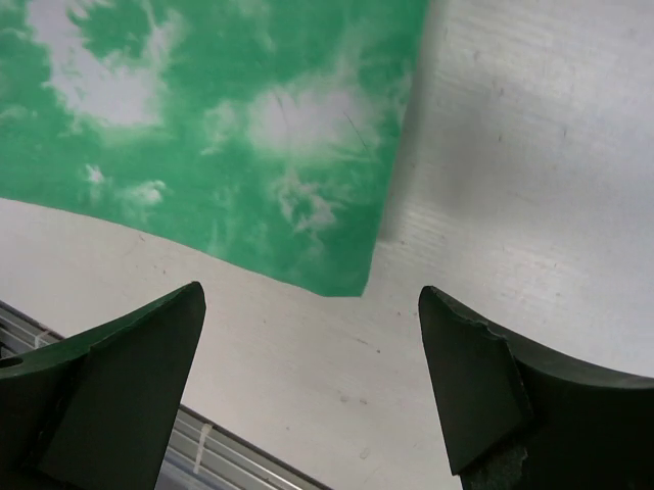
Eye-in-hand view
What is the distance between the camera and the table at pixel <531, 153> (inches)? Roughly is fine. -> 8 inches.
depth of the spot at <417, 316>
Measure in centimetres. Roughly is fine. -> 26 centimetres.
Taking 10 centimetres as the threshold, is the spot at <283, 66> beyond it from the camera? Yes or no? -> Yes.
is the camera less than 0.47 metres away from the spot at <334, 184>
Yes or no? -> Yes.
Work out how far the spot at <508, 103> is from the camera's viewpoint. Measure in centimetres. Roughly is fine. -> 20 centimetres.
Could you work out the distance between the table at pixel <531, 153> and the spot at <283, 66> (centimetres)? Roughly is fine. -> 13 centimetres.
